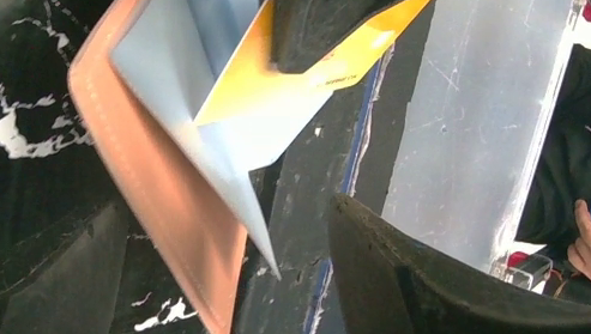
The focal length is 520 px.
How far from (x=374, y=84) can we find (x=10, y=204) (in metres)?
0.211

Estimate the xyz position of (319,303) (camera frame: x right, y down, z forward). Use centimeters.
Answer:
(1.3, 8.3, 32.4)

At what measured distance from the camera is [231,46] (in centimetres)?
17.4

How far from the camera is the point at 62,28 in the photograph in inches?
5.61

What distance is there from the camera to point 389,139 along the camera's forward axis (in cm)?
33.8

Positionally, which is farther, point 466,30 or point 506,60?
point 506,60

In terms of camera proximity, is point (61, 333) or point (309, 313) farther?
point (309, 313)

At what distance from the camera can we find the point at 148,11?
0.135 metres

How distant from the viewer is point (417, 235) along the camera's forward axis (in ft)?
1.426

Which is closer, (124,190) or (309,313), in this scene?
(124,190)

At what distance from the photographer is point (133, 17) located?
0.127 m

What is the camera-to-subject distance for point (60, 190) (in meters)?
0.157

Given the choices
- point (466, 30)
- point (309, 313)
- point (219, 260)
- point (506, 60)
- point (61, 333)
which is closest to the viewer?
point (61, 333)

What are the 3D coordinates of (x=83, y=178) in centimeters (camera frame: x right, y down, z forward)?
(-7.0, 0.4, 16.3)

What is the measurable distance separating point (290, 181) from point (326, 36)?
0.435ft

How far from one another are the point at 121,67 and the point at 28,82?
0.043 meters

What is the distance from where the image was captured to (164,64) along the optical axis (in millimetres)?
143

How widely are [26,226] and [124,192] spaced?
5.5cm

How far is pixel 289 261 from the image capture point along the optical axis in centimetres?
28.8

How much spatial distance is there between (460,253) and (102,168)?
18.10 inches

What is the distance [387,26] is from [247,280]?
0.478 ft

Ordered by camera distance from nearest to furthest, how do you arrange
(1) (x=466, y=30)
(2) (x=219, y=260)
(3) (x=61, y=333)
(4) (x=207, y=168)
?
(3) (x=61, y=333), (4) (x=207, y=168), (2) (x=219, y=260), (1) (x=466, y=30)

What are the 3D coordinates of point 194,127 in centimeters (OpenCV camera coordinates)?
(-3.0, -1.2, 15.3)
